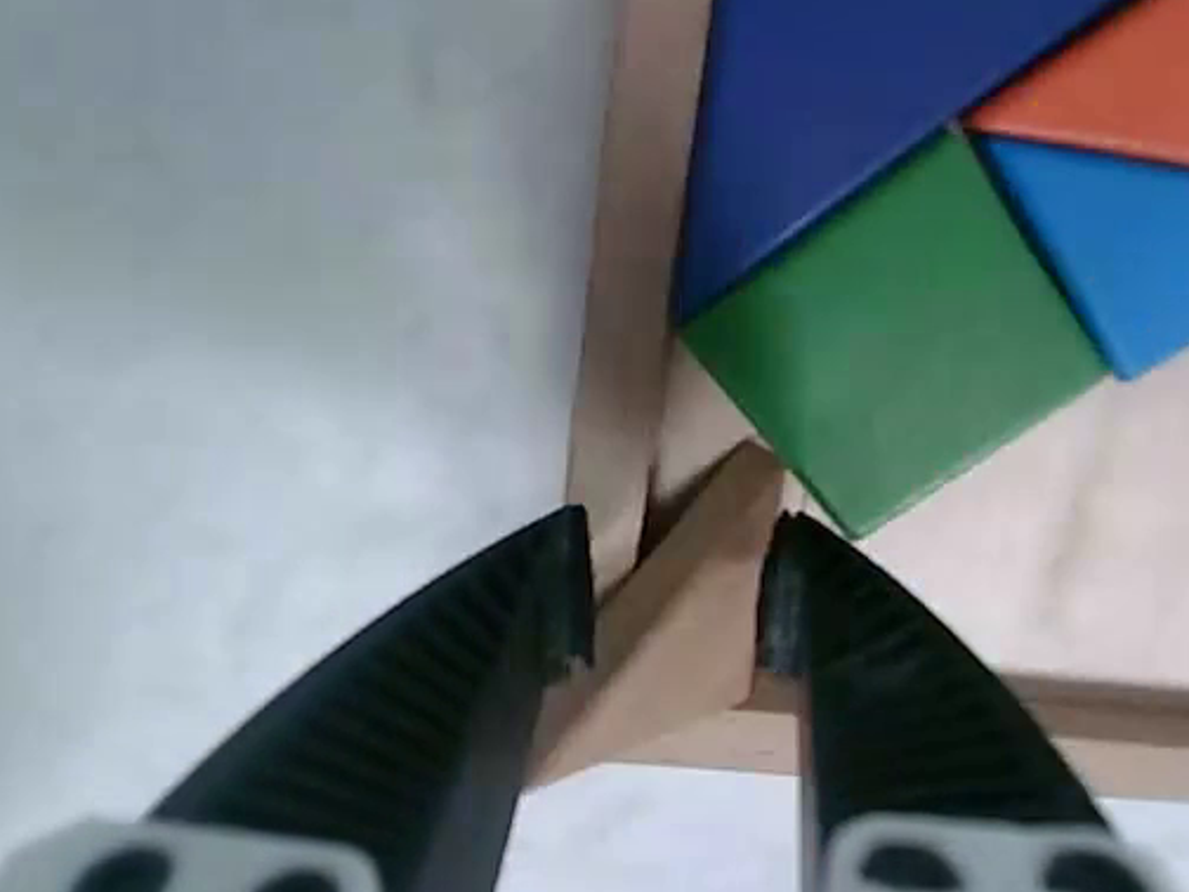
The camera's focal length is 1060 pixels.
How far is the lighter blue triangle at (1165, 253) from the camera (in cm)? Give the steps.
Physical size ≈ 2.1 cm
Edges: (1145, 370), (1180, 168)
Apparent size = √((1180 − 1145)² + (370 − 168)²) = 205 px
Distance = focal length × physical size ÷ apparent size = 1060 × 2.1 ÷ 205 = 10.9 cm
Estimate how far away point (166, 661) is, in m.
0.144
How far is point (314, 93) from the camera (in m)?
0.118
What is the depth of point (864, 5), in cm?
10.5
